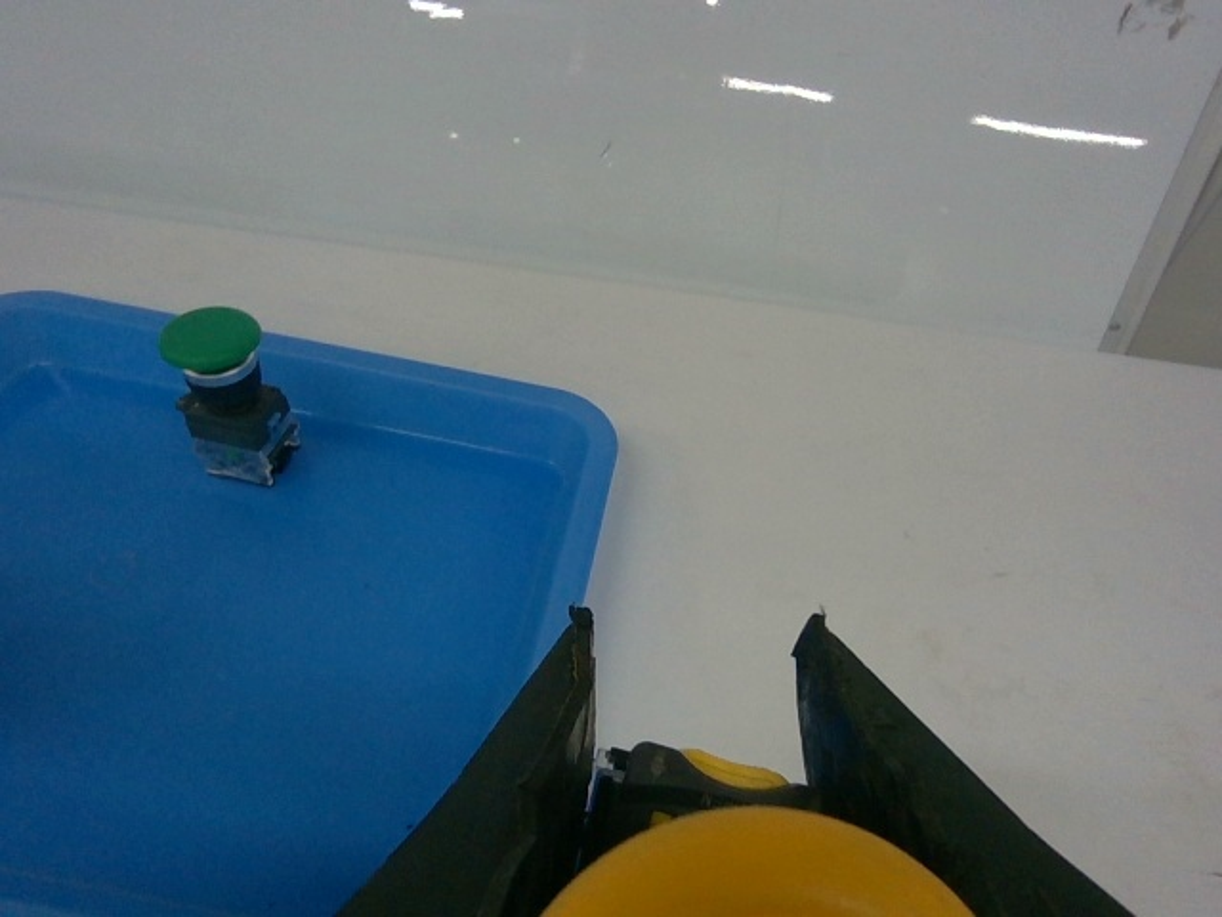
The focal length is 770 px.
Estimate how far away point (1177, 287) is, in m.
0.516
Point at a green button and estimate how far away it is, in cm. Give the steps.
Pixel: (214, 339)
Edges: (159, 340), (258, 340)
Span in the image = 258 - 159 = 99 px
Actual span ≈ 3.7 cm
Depth = focal length × actual span / span in the image = 770 × 3.7 / 99 = 28.8 cm
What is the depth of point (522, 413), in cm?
36.5
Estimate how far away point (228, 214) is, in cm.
51.0
